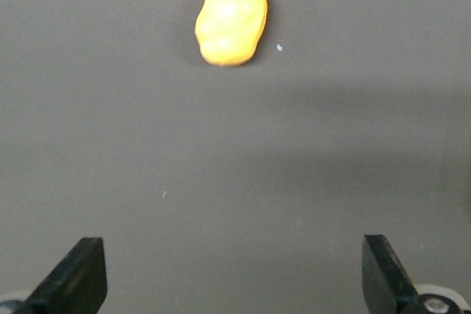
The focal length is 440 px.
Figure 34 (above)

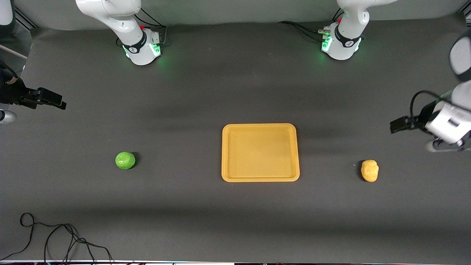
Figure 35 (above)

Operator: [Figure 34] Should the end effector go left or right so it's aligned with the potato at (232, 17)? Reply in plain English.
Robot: Left, no doubt.
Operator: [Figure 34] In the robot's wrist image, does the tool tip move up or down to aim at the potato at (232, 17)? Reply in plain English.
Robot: Go up.
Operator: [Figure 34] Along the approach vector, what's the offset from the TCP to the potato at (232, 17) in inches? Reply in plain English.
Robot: Looks like 9.9 inches.
